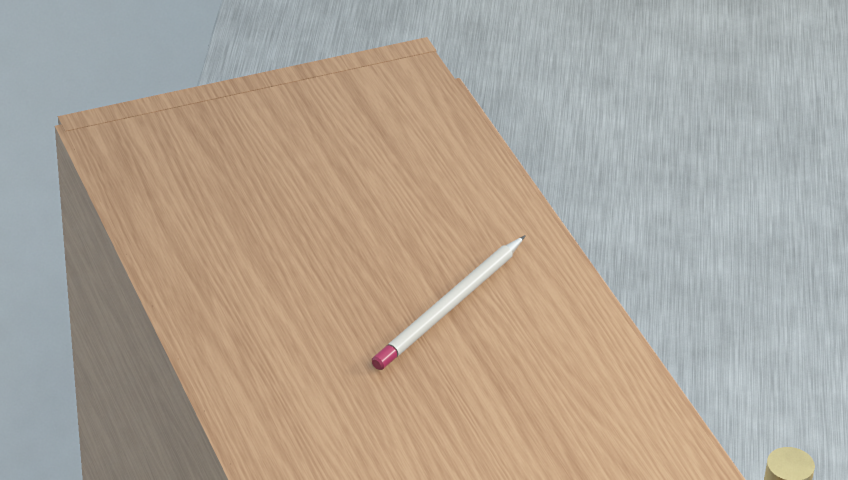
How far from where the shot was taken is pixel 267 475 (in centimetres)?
104.6

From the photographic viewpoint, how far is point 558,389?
3.587 feet

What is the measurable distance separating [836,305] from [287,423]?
1020mm

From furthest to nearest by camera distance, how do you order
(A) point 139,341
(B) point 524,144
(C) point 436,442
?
(B) point 524,144, (A) point 139,341, (C) point 436,442

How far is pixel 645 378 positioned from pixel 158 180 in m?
0.266

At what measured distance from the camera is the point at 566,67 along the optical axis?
2.251 meters

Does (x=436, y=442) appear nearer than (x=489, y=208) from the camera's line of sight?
Yes

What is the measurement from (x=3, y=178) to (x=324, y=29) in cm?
124.5

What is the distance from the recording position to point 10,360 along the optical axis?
10.289 feet

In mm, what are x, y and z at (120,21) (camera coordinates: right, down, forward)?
(-463, -333, 3721)

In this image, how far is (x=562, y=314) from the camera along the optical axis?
3.715 ft

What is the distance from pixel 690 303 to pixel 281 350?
3.088 feet

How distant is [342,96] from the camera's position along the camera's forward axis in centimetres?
125.6

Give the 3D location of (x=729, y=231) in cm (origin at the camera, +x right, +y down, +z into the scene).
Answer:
(26.0, -0.7, 207.7)

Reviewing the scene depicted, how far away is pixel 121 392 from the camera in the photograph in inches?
48.16

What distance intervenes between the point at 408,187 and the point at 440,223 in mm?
31

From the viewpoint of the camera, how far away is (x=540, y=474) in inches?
41.43

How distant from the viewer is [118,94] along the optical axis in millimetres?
3579

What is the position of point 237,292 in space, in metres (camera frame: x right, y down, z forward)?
(-0.087, 0.024, 1.136)

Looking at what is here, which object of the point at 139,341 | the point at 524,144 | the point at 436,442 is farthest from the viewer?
the point at 524,144

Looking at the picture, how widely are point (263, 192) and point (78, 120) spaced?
0.110 meters
